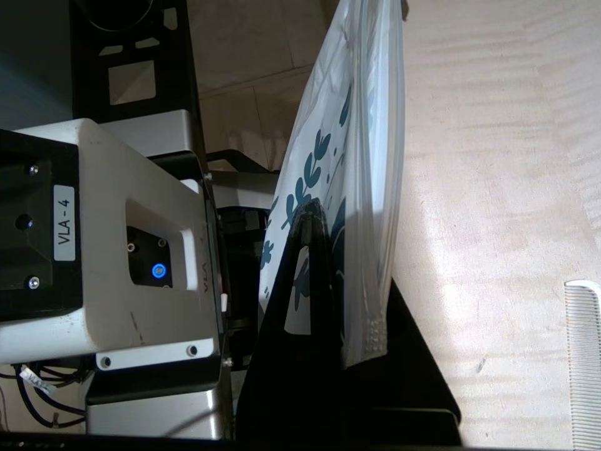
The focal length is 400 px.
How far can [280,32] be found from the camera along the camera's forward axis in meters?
1.194

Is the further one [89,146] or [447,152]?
[447,152]

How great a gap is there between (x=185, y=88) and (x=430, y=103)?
0.309 metres

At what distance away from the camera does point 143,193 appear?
303 millimetres

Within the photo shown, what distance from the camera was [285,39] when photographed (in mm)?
1188

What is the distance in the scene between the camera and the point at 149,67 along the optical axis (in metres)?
0.497

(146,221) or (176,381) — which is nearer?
(146,221)

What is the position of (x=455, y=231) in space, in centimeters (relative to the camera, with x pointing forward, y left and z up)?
(27.9, -10.6, -0.4)

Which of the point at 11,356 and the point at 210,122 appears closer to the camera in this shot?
the point at 11,356

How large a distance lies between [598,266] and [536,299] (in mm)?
45

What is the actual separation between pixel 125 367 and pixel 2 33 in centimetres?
82.8

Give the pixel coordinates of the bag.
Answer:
[341, 188]

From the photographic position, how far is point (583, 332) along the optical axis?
0.841 feet

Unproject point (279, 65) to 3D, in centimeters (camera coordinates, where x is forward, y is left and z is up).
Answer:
(117.3, 6.3, 46.6)

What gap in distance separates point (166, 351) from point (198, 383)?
49 millimetres

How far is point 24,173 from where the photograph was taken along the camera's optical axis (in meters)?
0.208

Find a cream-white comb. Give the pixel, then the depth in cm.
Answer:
(591,363), 25.3 cm

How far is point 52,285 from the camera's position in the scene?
0.648ft

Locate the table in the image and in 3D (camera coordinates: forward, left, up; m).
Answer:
[516, 156], at (0.283, -0.150, 0.048)

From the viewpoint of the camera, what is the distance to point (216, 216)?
1.698 feet
